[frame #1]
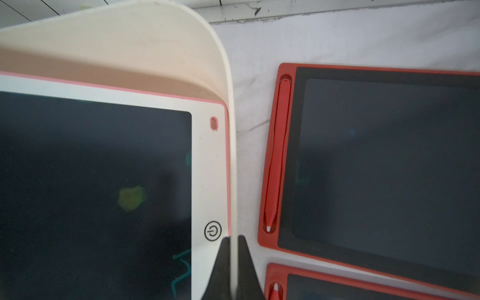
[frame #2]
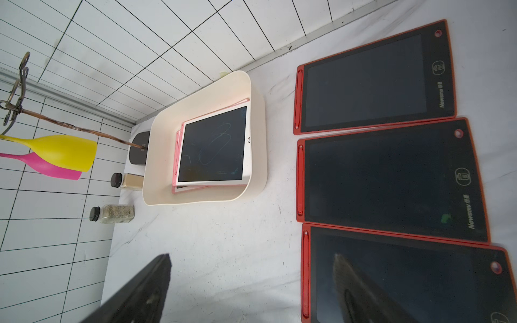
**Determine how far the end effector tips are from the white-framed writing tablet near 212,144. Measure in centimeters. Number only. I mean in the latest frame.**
40.0

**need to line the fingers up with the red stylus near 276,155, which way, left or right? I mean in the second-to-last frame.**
right

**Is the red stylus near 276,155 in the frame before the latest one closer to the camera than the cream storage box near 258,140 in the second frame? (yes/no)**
yes

